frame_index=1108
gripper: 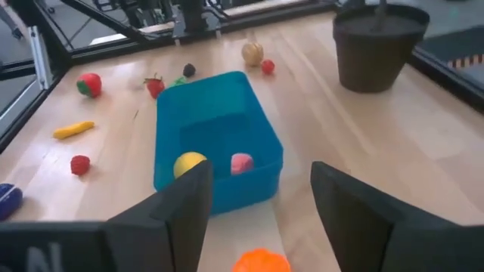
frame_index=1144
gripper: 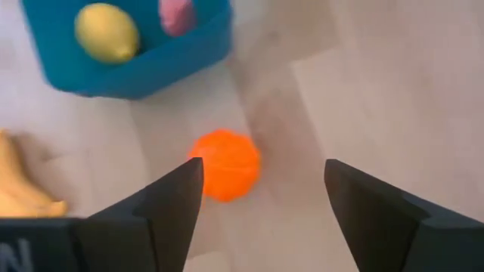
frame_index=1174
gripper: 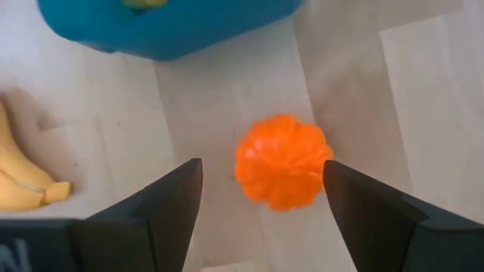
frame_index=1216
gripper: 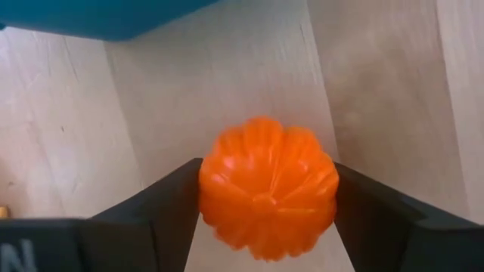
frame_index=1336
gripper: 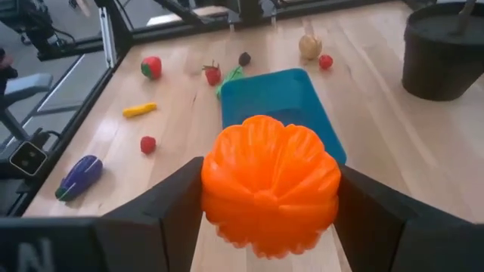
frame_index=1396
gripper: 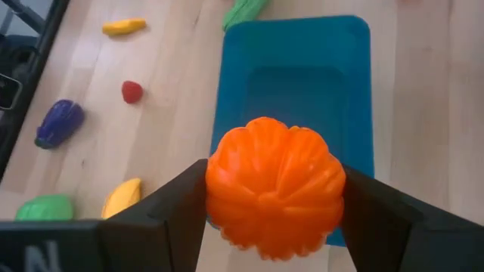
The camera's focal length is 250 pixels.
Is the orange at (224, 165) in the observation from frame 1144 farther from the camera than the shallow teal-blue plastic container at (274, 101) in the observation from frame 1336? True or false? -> False.
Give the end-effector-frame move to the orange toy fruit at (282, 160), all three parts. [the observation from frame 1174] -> Right: 1.0 centimeters; up: 0.1 centimeters; forward: 1.5 centimeters.
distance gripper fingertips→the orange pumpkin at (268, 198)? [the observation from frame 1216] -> 2.9 centimeters.
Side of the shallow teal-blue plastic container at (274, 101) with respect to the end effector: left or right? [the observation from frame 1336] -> Right.
